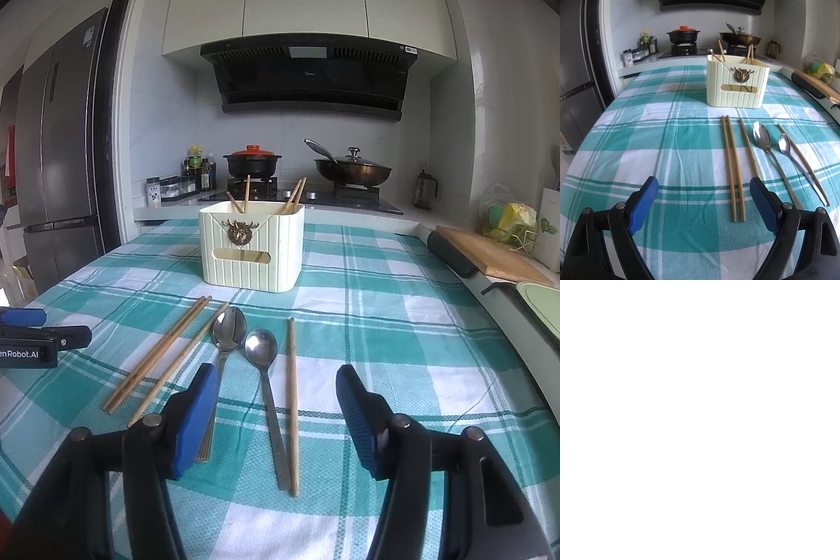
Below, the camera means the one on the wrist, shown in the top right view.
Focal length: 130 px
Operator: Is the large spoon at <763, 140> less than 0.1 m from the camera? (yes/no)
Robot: no
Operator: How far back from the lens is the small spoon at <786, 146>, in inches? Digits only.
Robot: 9.1
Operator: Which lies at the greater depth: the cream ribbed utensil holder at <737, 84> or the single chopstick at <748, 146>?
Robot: cream ribbed utensil holder
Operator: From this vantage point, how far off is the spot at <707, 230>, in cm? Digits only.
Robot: 14.4
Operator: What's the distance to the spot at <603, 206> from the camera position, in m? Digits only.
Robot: 0.158
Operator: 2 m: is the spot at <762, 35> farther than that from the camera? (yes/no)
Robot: no
